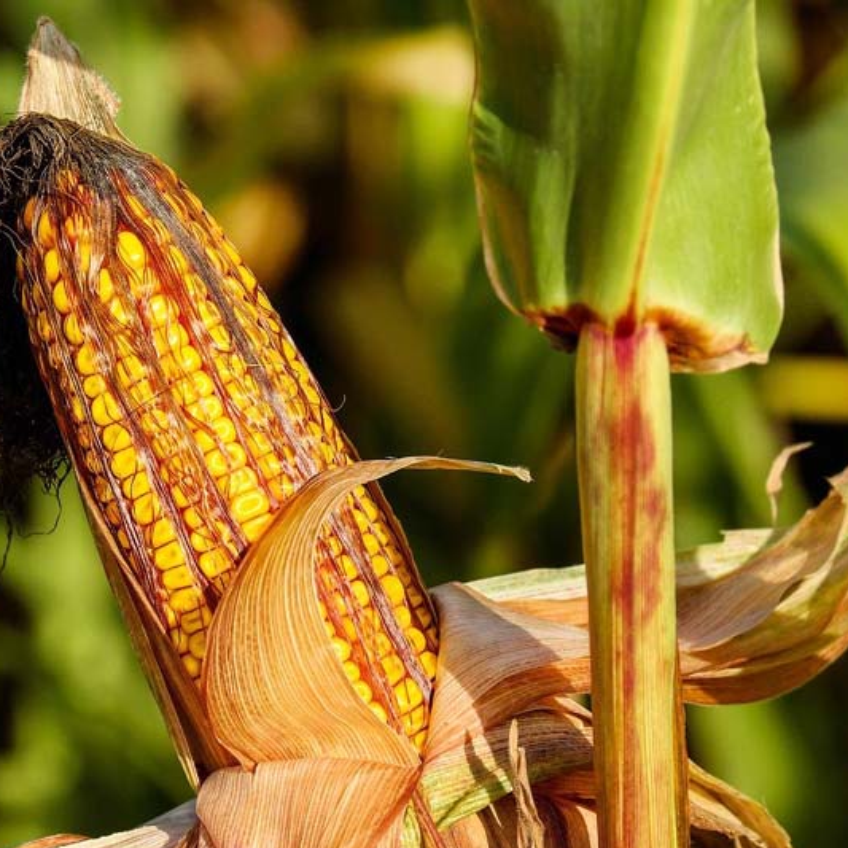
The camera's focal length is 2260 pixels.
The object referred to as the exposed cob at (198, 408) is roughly 0.16 m long.
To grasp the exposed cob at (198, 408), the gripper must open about 0.06 m.
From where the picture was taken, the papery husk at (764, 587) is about 0.52 m away.
